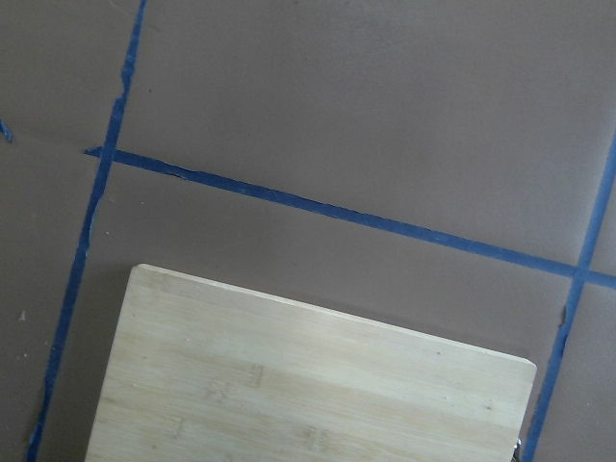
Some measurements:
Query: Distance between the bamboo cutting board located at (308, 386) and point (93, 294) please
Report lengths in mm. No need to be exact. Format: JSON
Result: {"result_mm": 192}
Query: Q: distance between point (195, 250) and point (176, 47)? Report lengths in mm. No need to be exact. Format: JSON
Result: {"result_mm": 167}
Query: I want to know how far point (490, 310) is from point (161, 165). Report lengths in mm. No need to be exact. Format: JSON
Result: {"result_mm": 299}
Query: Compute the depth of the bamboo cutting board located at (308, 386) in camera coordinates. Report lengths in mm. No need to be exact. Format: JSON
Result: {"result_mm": 358}
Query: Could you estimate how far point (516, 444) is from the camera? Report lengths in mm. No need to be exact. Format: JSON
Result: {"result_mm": 365}
